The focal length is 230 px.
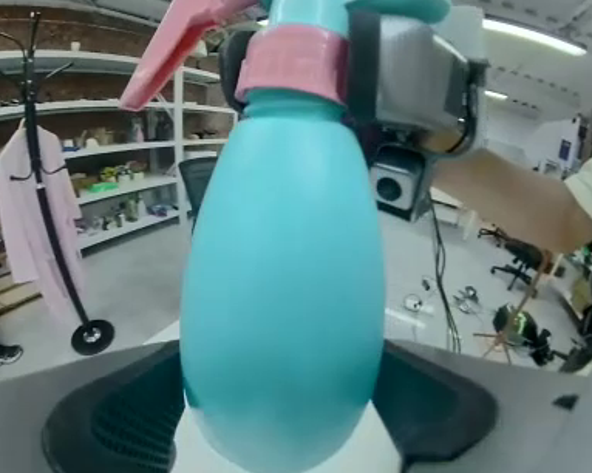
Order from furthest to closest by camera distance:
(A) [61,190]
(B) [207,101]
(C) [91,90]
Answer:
(B) [207,101] → (C) [91,90] → (A) [61,190]

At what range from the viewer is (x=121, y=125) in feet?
7.18

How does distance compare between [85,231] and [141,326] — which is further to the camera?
[85,231]

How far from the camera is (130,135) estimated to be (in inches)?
80.88

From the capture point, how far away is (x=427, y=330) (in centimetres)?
167.8

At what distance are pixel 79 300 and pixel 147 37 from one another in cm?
318.7

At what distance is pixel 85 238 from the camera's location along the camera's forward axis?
179.3cm

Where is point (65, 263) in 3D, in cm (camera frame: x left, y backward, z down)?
(122.7, -91.5, 15.8)

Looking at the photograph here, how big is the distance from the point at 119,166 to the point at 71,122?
0.73 m

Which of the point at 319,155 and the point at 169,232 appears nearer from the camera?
the point at 319,155

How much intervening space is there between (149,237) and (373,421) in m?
2.79

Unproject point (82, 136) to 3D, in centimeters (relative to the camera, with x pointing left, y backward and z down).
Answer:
(207.0, -163.8, -97.5)

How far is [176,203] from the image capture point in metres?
2.99

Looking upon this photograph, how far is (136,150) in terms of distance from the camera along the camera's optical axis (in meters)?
2.47

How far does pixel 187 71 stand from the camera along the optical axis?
221.9 cm

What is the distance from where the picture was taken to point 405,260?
2712 mm

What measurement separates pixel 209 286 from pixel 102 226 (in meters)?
2.81

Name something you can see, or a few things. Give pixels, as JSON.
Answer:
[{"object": "pink collar", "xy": [292, 62]}]
